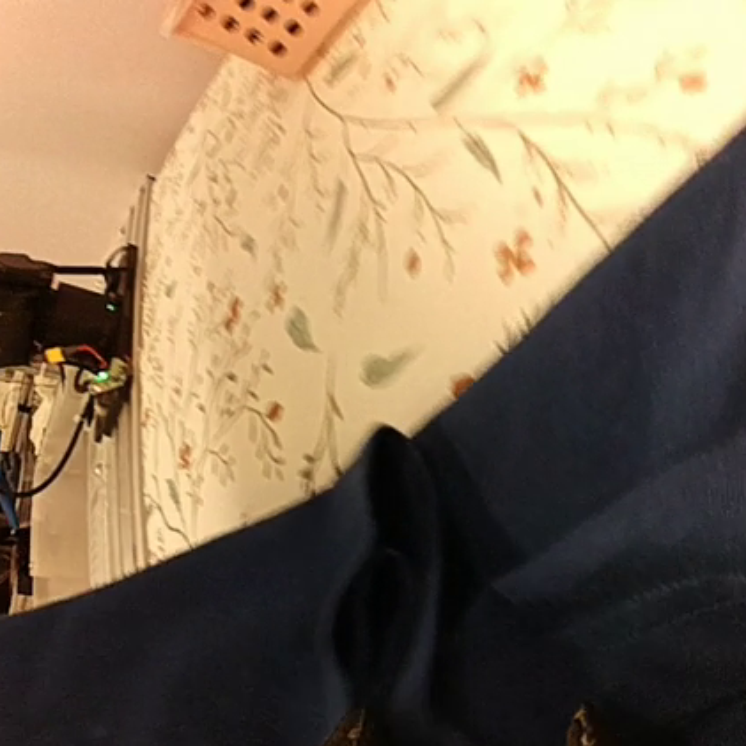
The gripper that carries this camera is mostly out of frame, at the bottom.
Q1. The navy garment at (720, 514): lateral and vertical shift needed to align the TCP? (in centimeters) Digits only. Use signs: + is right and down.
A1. (+4.0, -3.6)

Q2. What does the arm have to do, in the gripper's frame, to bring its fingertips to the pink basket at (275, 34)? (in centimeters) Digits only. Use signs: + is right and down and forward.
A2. (-10.0, -16.1, +26.7)

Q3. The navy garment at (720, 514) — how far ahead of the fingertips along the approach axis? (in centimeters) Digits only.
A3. 1.2

